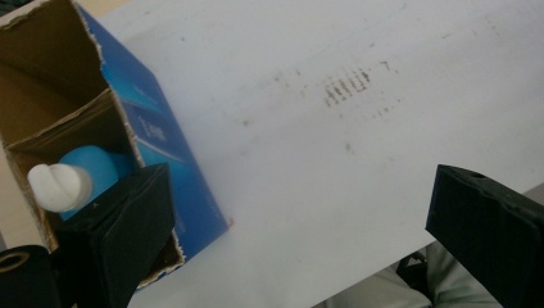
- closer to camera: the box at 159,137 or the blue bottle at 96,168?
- The blue bottle, it seems.
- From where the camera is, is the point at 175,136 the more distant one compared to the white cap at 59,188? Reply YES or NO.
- YES.
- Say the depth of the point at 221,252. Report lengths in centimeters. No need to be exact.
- Depth: 37 centimeters.
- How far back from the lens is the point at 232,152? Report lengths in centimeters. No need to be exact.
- It's 38 centimeters away.
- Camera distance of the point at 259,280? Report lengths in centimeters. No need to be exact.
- Estimated at 37 centimeters.
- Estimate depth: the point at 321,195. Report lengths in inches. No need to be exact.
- Roughly 15 inches from the viewpoint.
